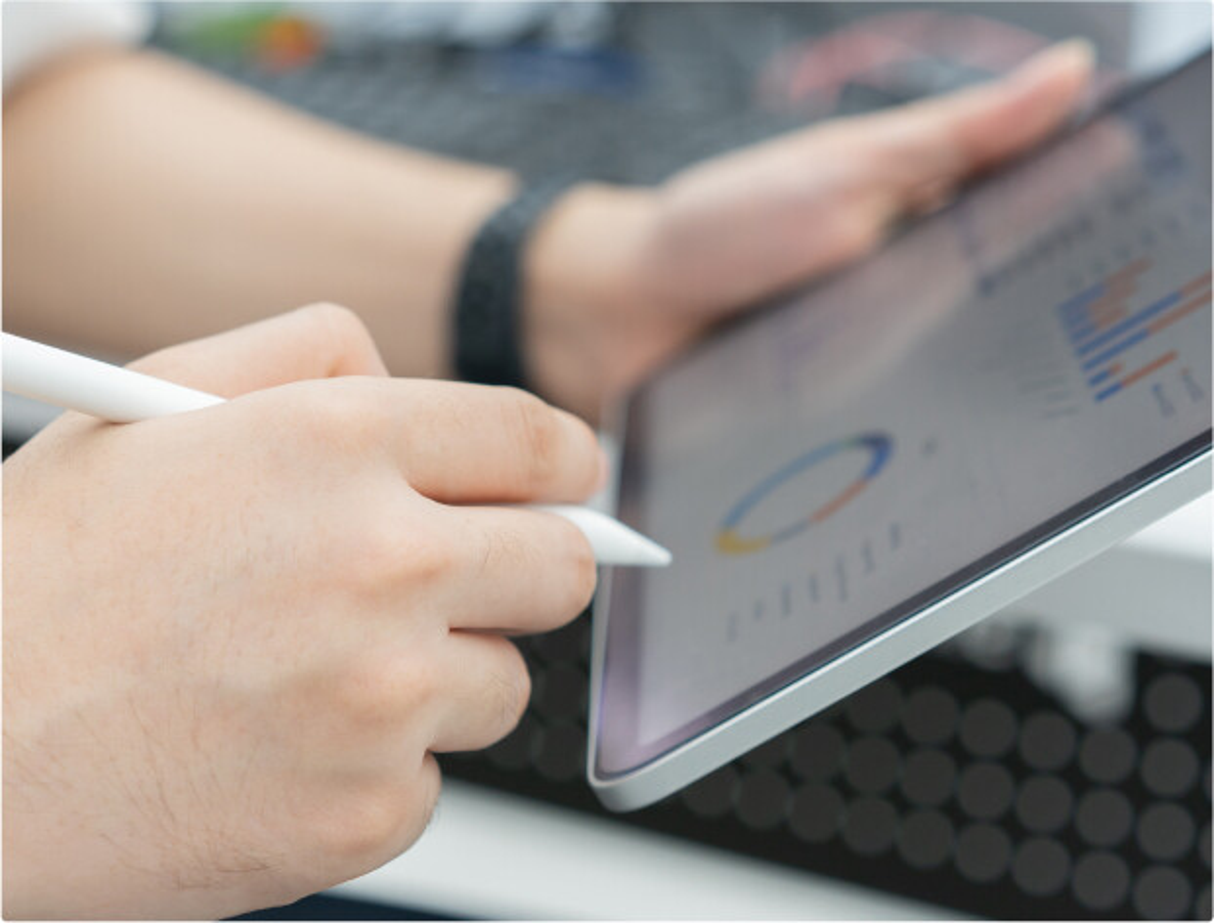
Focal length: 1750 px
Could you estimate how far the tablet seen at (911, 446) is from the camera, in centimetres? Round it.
42 centimetres, roughly.
